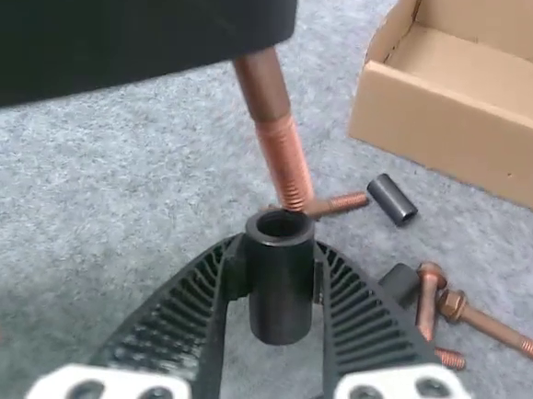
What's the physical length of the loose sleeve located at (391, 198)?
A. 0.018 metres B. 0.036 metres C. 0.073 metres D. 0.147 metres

B.

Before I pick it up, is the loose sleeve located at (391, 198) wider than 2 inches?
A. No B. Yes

A.

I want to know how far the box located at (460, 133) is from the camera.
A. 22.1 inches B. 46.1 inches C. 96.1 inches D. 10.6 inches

D.

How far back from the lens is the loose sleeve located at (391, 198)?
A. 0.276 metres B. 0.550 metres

A.

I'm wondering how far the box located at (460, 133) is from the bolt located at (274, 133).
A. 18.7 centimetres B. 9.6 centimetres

A.

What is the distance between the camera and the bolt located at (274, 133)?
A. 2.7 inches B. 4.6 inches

B.

